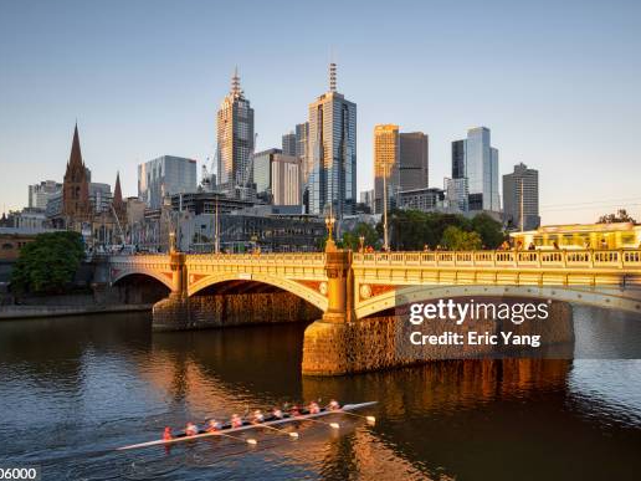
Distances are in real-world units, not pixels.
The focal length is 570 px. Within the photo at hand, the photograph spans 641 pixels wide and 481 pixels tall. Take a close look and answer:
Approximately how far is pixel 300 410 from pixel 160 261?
48363mm

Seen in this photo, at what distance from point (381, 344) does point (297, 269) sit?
9997 mm

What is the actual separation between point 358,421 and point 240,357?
20.8 m

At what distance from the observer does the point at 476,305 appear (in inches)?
1885

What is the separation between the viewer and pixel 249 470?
25574 millimetres

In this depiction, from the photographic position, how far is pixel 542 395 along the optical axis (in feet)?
120

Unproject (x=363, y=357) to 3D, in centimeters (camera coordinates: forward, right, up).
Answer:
(4148, 310, -843)

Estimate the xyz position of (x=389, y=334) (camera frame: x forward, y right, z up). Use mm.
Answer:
(43171, 5185, -7098)

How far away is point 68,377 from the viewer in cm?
4355

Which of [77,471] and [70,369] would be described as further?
[70,369]

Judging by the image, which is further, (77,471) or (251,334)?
(251,334)

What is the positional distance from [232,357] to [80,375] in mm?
12301

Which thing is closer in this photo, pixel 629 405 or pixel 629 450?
pixel 629 450

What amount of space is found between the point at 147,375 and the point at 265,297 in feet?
92.5

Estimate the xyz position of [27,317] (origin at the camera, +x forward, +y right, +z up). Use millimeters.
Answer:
(76294, -38560, -10166)

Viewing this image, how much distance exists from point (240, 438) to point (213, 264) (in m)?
36.2

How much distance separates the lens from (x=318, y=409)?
3171cm

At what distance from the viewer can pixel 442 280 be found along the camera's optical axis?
1400 inches

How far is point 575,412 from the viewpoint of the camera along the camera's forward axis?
1296 inches

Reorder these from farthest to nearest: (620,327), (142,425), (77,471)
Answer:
(620,327) > (142,425) > (77,471)

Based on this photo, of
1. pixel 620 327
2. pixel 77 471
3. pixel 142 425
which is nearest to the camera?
pixel 77 471

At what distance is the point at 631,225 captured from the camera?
44886 millimetres

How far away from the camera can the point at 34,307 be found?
77.4m
